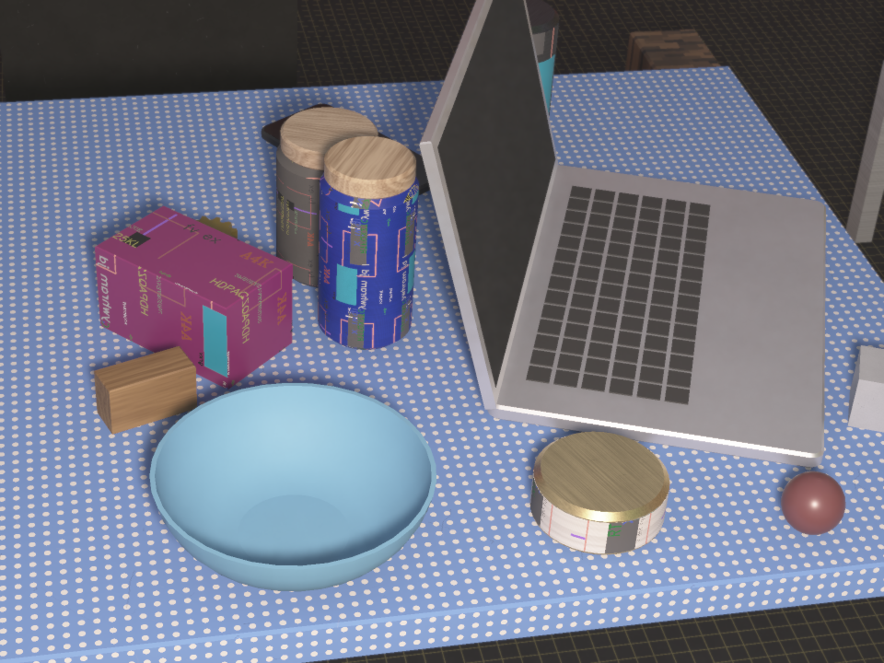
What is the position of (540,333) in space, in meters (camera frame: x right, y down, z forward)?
(0.070, 0.002, 1.243)

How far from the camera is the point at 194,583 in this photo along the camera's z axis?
1.039 meters

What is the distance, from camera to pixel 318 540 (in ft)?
3.509

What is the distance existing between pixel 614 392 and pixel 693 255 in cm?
19.0

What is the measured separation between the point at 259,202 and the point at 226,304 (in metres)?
0.248

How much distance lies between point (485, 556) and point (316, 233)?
0.304m

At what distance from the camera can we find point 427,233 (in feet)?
4.474

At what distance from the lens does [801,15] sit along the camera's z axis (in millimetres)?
3831

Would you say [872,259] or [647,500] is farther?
[872,259]

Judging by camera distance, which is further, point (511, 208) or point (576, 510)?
point (511, 208)

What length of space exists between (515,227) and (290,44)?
1046 mm

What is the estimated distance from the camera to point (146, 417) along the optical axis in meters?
1.153

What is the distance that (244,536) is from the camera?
106.9cm

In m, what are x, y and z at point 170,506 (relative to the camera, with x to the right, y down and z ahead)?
(-0.162, 0.105, 1.047)

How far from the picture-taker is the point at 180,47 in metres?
2.210

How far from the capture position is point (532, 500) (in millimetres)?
1094

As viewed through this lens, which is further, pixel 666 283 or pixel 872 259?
pixel 872 259
